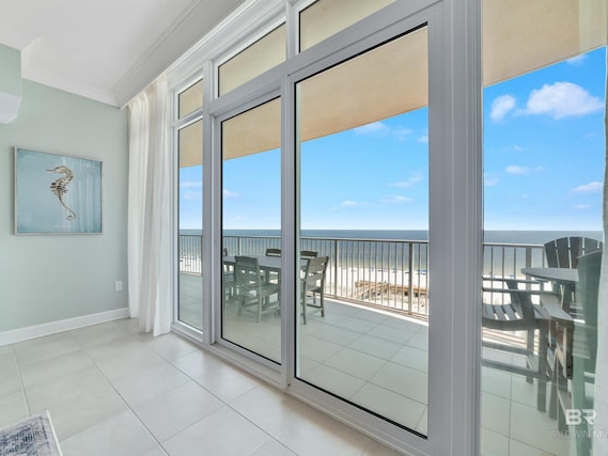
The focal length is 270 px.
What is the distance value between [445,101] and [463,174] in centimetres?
36

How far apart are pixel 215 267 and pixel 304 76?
1865 mm

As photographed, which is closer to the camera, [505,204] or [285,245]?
[505,204]

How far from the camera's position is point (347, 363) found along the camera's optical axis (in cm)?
194

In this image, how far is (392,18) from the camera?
1.44m

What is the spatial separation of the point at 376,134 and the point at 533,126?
2.51ft

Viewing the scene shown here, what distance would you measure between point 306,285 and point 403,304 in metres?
0.70

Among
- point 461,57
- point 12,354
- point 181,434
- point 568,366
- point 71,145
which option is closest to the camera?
point 568,366

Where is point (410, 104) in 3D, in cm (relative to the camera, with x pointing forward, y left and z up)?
(157, -61, 72)

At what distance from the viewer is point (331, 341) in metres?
2.03

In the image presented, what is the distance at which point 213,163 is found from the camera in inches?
104

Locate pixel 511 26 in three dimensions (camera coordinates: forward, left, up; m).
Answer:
(1.21, -0.91, 0.89)

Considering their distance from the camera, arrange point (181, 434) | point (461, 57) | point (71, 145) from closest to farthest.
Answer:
point (461, 57), point (181, 434), point (71, 145)

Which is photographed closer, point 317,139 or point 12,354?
point 317,139

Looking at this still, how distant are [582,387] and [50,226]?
4355 mm

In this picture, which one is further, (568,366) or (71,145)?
(71,145)

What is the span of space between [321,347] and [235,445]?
0.82 m

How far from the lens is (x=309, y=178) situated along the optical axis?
1.97 metres

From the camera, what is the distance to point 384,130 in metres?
1.68

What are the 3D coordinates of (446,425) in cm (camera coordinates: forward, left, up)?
(131, -68, -95)

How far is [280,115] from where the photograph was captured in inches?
82.7

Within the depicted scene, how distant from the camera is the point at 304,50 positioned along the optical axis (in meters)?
1.87

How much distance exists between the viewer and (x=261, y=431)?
1566 mm
